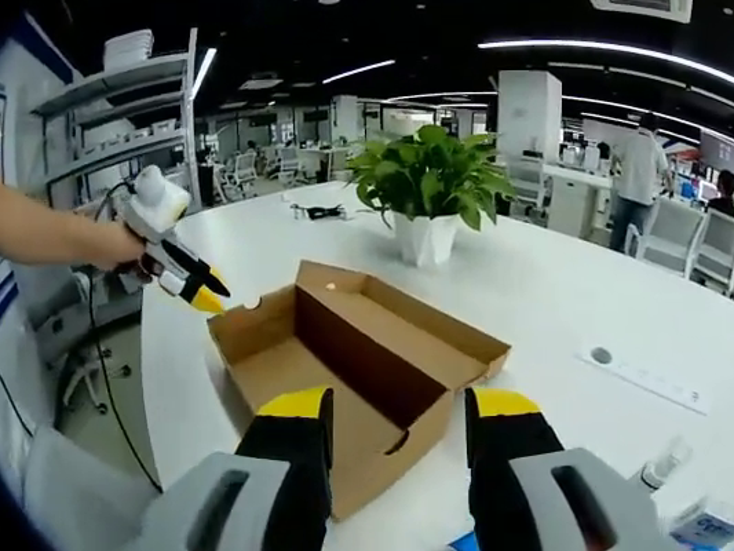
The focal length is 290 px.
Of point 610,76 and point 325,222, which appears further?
point 610,76

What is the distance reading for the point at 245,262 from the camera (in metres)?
0.755

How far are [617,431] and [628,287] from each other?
1.541 ft

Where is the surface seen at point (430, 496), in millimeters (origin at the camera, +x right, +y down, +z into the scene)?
(56, 225, 226)

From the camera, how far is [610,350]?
350mm

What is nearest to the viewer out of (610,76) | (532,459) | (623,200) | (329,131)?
(532,459)

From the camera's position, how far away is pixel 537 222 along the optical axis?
9.735 ft

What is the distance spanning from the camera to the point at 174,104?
2.463m

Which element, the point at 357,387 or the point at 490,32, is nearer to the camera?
the point at 357,387

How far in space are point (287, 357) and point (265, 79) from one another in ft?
20.220

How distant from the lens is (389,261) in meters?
0.712

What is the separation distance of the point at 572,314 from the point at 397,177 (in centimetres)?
45.8

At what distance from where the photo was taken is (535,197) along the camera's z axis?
8.919 feet

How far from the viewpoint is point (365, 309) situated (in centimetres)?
46.9

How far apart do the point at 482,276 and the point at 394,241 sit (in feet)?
0.960

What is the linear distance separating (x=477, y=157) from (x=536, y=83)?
5.469 m

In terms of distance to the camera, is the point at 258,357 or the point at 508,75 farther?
the point at 508,75

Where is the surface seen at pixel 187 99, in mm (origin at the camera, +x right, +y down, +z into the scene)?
(-1342, -1225, 1515)

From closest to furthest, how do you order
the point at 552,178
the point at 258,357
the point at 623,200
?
the point at 258,357 → the point at 623,200 → the point at 552,178

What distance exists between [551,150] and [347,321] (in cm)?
578.2

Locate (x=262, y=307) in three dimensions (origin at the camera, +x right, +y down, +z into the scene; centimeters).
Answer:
(-15.7, 4.9, 41.2)

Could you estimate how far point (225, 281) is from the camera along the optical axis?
0.660 meters

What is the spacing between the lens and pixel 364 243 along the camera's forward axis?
2.721 ft
